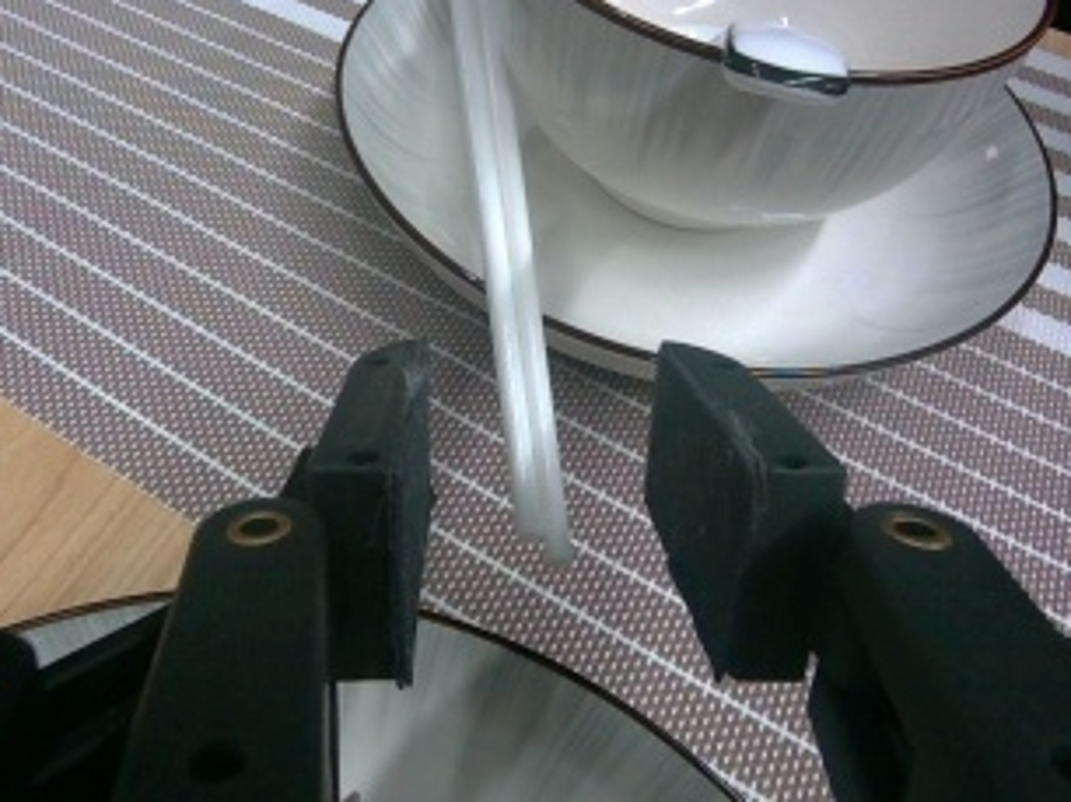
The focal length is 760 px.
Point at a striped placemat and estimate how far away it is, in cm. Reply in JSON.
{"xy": [43, 162], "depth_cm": 20.8}
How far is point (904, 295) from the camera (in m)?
0.184
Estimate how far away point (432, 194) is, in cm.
19.3
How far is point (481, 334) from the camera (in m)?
0.185
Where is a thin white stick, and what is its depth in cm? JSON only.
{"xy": [519, 299], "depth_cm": 13.0}
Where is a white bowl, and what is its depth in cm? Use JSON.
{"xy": [680, 110], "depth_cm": 13.9}
